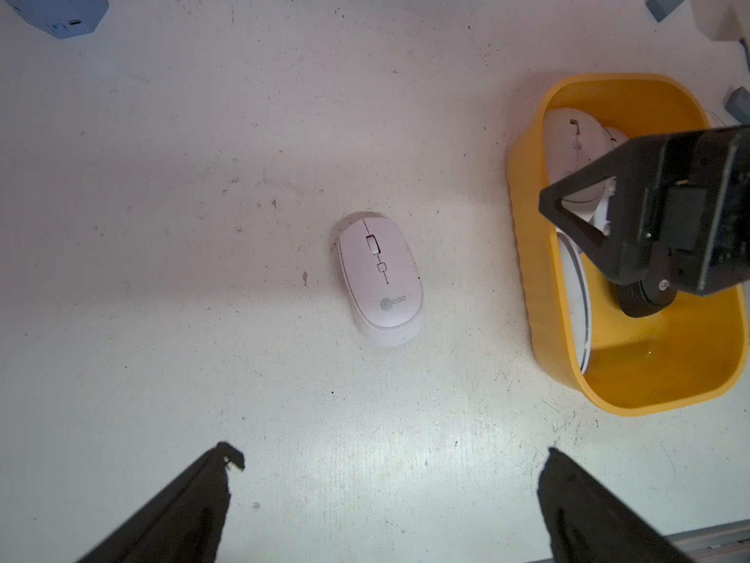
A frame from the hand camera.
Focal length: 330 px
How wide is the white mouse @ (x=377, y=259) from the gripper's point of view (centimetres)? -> Approx. 5.6 cm.
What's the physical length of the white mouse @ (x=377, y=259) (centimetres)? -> Approx. 9.9 cm.
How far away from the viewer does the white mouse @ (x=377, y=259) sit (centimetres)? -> Approx. 25.3 cm.
